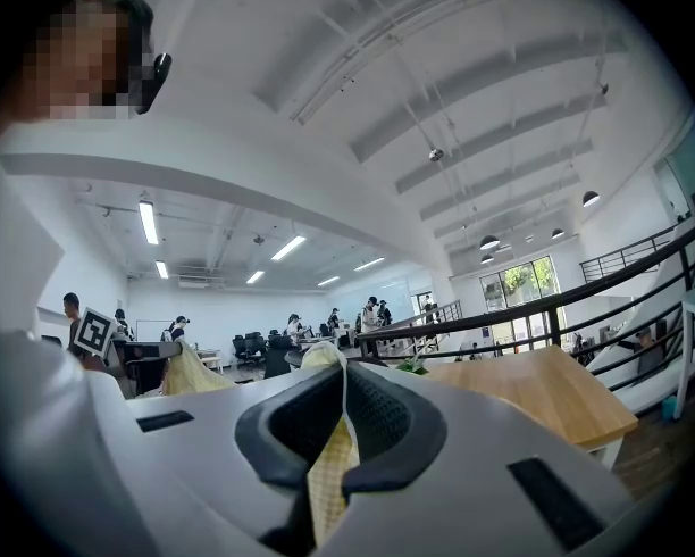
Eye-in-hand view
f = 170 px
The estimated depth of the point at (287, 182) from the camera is 1355 mm.
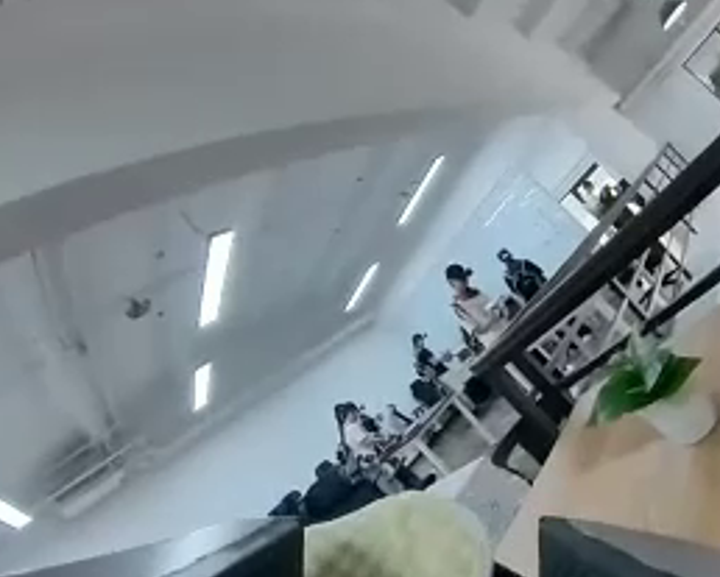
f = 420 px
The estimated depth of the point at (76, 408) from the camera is 4274 mm.
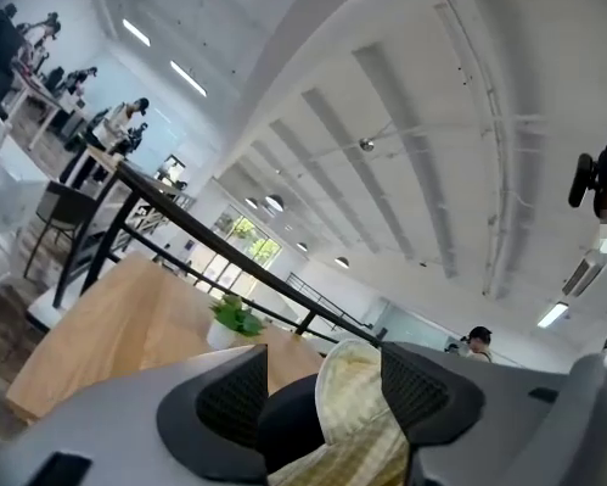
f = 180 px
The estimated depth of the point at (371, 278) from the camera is 6268 mm.
